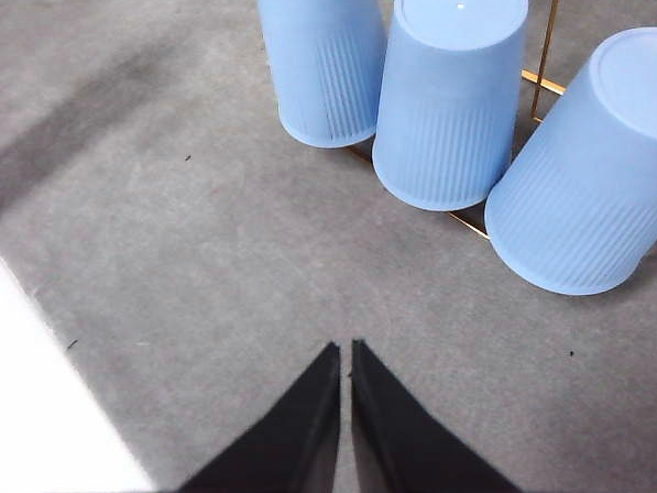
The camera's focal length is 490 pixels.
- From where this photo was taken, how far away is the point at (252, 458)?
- About 75 millimeters.
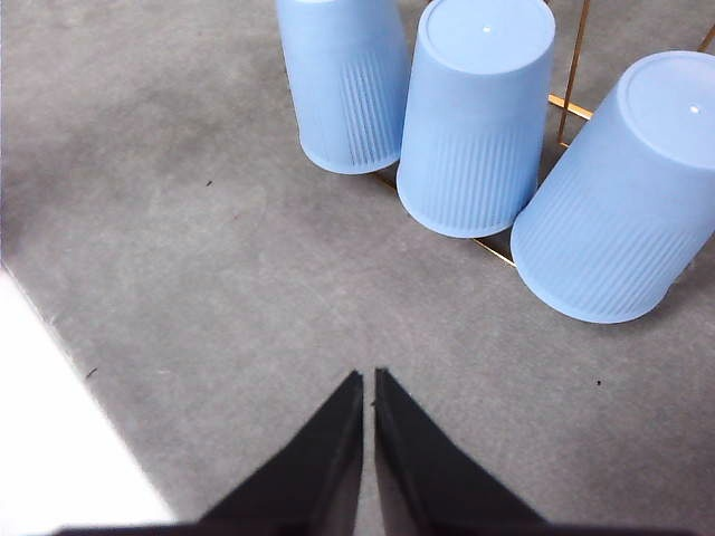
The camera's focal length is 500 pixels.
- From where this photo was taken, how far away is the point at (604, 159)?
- About 184 millimeters.
